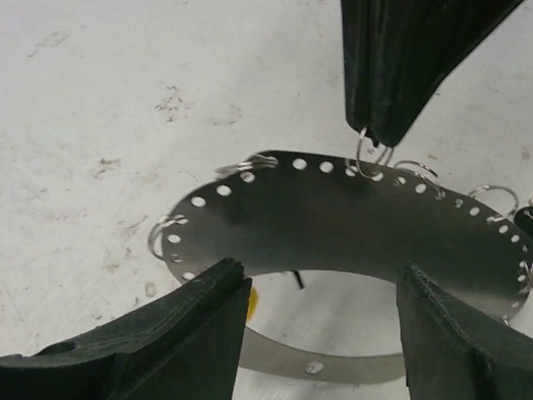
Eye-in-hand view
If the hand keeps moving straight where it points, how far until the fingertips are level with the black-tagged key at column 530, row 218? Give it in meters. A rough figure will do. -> 0.10
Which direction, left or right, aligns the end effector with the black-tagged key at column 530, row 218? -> right
